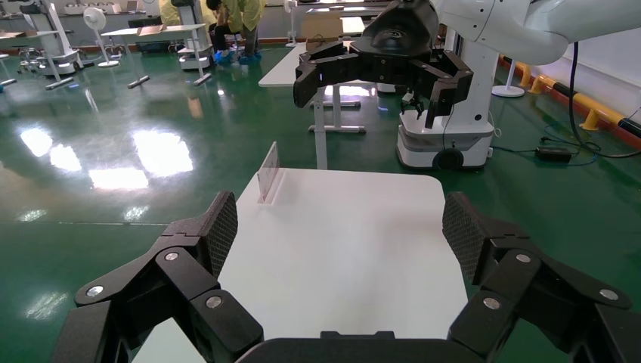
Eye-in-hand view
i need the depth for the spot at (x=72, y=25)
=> It's about 3.62 m away.
